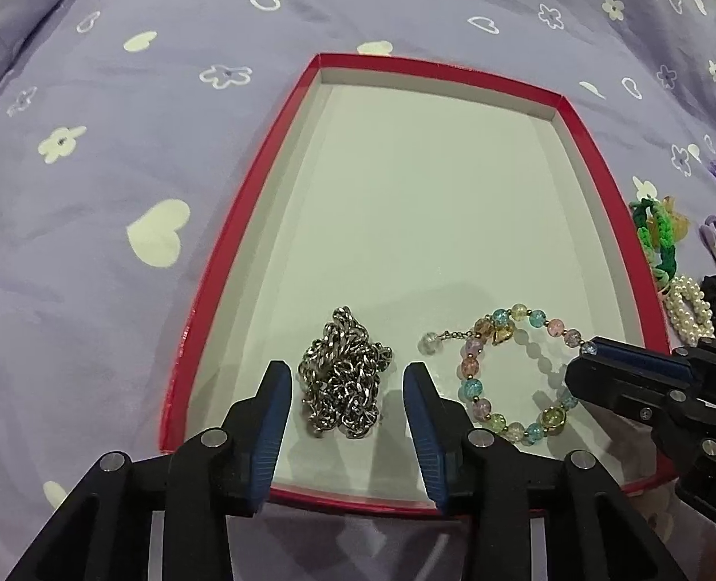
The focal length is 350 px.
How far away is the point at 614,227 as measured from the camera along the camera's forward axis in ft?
0.567

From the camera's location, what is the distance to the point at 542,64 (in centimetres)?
28.6

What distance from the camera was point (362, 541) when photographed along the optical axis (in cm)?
10.2

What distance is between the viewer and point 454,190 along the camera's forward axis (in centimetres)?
19.8

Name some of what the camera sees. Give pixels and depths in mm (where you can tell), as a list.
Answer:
- pastel bead bracelet [518,364]
- red-rimmed box lid [226,261]: 145 mm
- heaped silver chain [343,375]

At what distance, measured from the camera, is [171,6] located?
0.261 meters

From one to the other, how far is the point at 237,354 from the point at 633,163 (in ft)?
1.181

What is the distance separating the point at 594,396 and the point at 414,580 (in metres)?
0.098

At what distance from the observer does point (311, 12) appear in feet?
0.911

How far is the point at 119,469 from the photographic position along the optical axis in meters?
0.061

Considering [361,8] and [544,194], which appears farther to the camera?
[361,8]

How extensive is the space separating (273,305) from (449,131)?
0.174 meters

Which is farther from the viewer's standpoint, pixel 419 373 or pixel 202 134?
pixel 202 134

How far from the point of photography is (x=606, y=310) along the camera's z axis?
161 mm

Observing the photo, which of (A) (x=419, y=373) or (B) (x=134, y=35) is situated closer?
(A) (x=419, y=373)

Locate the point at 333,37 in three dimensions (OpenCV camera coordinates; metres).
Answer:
(-0.021, -0.243, 0.276)

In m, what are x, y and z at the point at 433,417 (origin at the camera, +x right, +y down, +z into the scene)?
(0.020, 0.034, 0.089)

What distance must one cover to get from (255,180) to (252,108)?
8.5 cm
